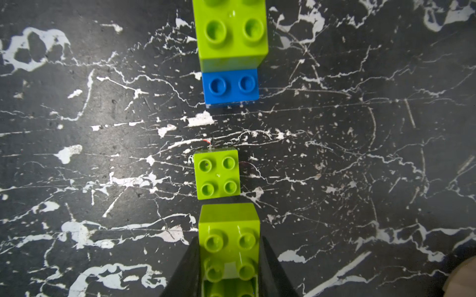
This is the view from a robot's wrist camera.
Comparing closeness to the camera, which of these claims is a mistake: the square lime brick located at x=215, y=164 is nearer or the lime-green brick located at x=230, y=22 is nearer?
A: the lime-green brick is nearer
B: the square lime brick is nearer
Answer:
B
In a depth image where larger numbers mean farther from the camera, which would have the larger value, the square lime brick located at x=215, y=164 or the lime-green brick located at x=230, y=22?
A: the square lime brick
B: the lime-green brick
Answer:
A
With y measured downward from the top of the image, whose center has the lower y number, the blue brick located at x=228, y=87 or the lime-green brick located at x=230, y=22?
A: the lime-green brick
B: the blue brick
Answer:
A
